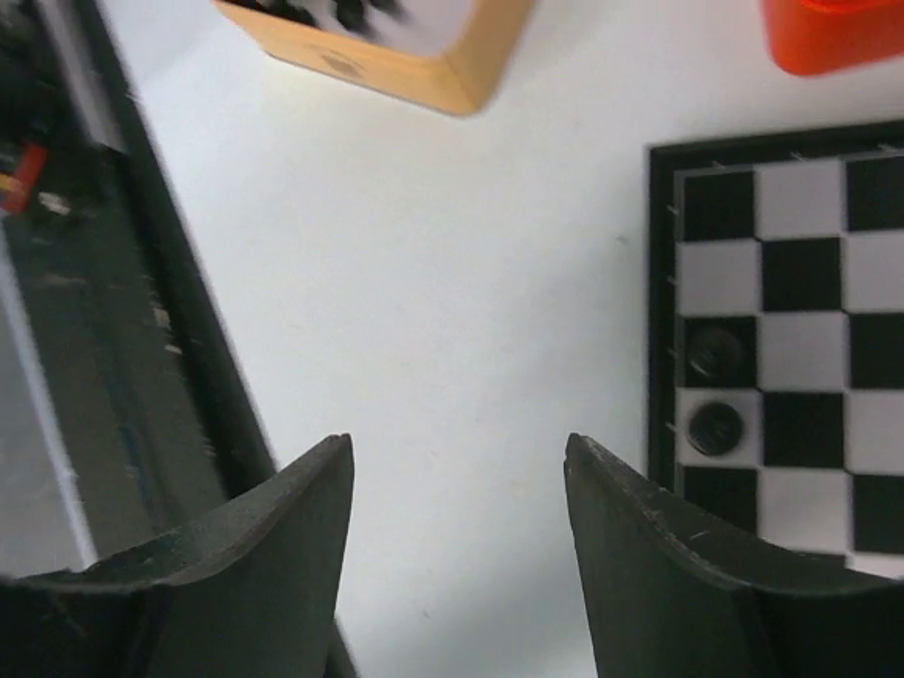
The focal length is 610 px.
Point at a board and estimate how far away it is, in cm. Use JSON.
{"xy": [804, 249], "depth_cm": 27.8}
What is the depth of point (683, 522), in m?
0.090
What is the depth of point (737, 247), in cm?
28.7
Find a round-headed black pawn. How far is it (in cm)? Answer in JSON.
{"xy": [717, 425], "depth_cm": 28.1}
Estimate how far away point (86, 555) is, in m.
0.426
